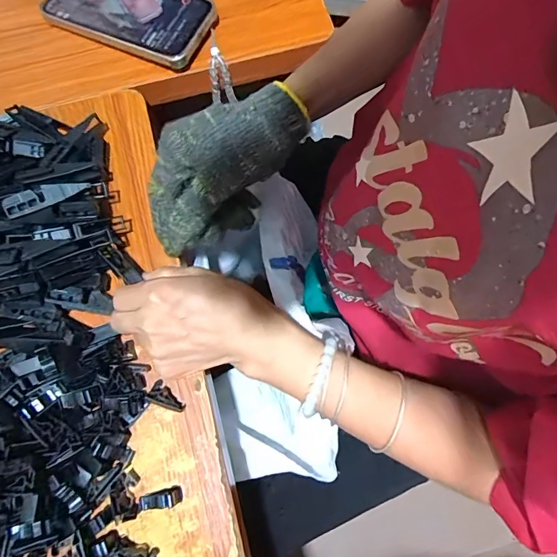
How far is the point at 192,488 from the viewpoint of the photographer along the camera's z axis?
28.9 centimetres

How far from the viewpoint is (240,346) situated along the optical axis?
10.44 inches

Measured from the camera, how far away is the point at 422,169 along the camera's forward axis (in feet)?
0.606

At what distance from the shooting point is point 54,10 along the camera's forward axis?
387mm

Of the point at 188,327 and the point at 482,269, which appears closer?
the point at 482,269

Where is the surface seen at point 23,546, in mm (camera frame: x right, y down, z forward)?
(-170, 178, 259)

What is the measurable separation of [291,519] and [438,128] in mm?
426

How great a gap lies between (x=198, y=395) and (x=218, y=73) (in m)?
0.308

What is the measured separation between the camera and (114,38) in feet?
1.236

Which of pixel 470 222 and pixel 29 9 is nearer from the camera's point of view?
pixel 470 222

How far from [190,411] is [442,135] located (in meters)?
0.256

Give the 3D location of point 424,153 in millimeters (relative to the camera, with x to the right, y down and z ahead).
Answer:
(68, -59, 181)

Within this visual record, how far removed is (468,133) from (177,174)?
19.2cm

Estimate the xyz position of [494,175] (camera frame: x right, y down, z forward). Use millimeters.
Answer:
(85, -40, 153)

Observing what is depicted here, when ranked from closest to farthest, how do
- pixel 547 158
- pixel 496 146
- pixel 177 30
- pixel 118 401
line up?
pixel 547 158 < pixel 496 146 < pixel 118 401 < pixel 177 30

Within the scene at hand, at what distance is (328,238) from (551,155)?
165 mm

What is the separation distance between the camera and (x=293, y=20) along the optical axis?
0.398m

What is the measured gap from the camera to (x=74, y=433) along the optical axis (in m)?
0.280

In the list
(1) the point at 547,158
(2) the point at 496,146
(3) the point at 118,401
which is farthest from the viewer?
(3) the point at 118,401

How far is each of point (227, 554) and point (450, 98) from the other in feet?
1.026

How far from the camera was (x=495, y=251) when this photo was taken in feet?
0.500

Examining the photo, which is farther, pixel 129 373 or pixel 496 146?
pixel 129 373

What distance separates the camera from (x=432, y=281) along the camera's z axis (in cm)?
19.8
